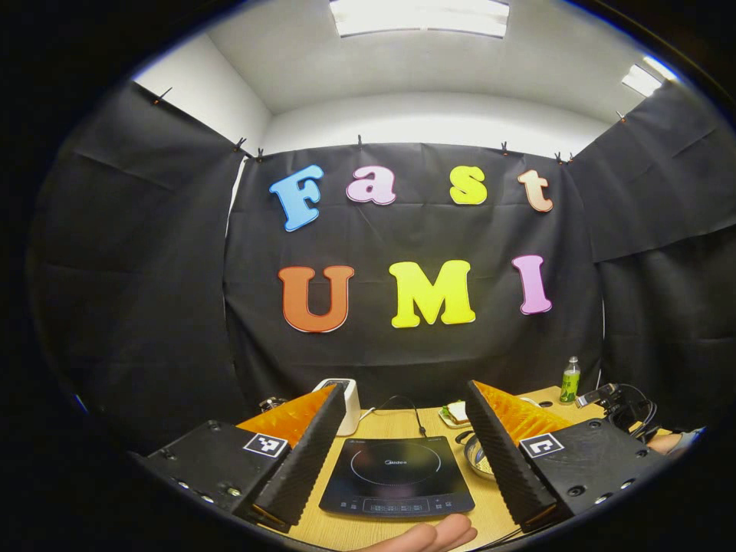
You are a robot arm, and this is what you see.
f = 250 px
1. Where along the depth axis is point column 363, row 152, counting from the camera?
~106.8cm
2. Check whether the distance from the camera to point column 460, row 172 exceeds 180cm.
no
3. Compare the depth of point column 369, row 152 and point column 430, row 317; which is closer to the camera?
point column 430, row 317
4. What's the z-distance of point column 283, row 271 from the camera?
~97.6cm
